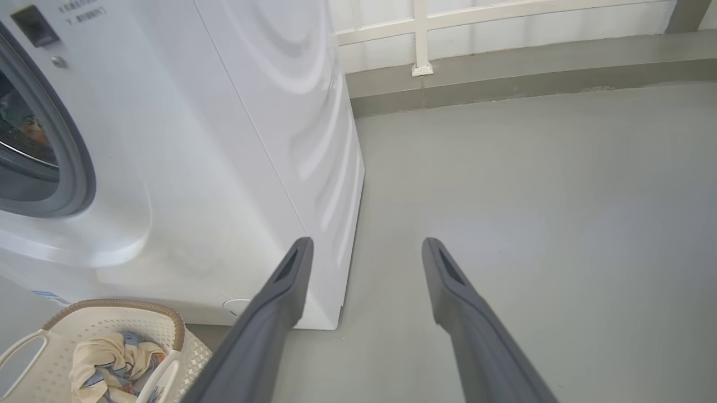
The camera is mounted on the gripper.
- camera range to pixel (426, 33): 0.830 m
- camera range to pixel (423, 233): 0.553 m
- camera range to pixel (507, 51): 0.943 m
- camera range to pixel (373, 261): 0.532 m
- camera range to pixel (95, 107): 0.203 m
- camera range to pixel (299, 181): 0.324 m
